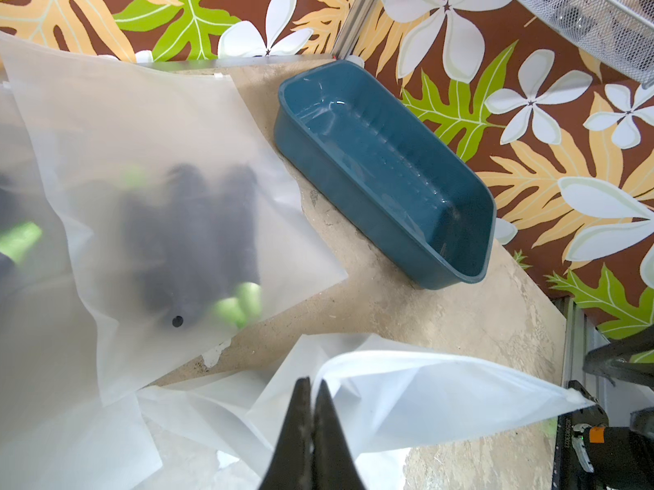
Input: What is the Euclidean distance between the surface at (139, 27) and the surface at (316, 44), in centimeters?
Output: 38.4cm.
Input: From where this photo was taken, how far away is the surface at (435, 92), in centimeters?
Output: 60.3cm.
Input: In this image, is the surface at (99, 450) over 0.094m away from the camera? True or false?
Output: True.
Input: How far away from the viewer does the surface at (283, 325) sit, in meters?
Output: 0.281m.
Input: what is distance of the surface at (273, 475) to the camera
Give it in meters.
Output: 0.059m.
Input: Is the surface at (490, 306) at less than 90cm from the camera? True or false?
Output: True.
